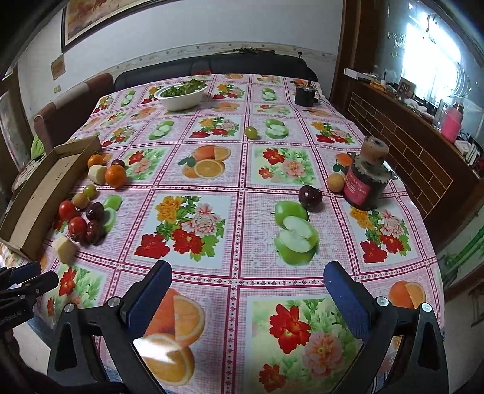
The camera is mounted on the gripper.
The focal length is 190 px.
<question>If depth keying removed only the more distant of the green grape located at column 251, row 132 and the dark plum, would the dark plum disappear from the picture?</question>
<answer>no</answer>
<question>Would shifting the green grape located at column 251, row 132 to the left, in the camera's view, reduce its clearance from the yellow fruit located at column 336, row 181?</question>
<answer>no</answer>
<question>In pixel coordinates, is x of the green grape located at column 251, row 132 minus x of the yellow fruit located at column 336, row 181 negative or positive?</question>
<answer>negative</answer>
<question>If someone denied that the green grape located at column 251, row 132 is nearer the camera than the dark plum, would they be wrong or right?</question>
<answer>right</answer>
